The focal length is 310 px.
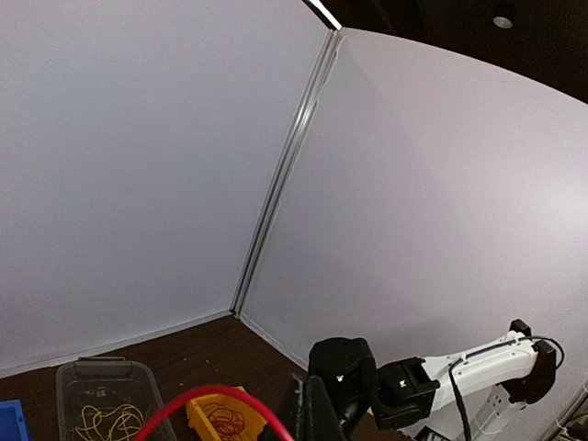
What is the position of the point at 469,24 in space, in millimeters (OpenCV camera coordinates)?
(1501, -1830, 2064)

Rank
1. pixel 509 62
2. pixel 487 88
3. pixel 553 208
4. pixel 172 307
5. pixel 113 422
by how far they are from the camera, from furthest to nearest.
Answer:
pixel 509 62 → pixel 172 307 → pixel 487 88 → pixel 553 208 → pixel 113 422

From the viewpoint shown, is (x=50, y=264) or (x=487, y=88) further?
(x=487, y=88)

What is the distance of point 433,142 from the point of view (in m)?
0.689

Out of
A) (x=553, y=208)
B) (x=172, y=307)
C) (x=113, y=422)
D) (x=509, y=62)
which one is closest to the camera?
(x=113, y=422)

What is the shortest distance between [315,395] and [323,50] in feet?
3.069

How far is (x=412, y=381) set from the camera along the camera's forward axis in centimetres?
33.4

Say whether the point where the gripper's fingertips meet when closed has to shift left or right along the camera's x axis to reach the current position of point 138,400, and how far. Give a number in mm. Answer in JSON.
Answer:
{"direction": "left", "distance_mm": 305}

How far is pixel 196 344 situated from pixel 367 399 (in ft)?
1.904

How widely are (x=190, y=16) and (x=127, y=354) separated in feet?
2.448

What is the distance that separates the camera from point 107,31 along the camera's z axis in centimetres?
36.7

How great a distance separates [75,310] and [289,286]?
592mm

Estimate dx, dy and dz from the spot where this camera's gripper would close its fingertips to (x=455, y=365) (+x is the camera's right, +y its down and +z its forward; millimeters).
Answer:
(202, 127, 255)

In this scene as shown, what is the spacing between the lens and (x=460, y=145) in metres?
0.654

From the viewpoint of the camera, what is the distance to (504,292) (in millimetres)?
609

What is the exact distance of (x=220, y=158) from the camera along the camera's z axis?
2.336 feet

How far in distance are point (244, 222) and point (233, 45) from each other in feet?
1.606

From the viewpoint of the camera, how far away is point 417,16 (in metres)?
2.436

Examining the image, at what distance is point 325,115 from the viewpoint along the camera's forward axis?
835 millimetres

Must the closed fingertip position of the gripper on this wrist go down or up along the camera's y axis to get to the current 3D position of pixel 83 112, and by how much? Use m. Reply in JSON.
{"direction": "up", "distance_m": 0.248}

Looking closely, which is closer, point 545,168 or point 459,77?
point 545,168

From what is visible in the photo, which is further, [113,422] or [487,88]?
[487,88]

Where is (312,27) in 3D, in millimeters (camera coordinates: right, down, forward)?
(31, -564, 738)

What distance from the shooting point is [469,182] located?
2.130 feet

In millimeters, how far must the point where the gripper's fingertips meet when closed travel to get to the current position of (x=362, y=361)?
238

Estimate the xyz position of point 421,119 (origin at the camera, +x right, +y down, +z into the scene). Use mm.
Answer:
(298, -273, 702)

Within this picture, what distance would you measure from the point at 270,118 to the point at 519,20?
94.29 inches
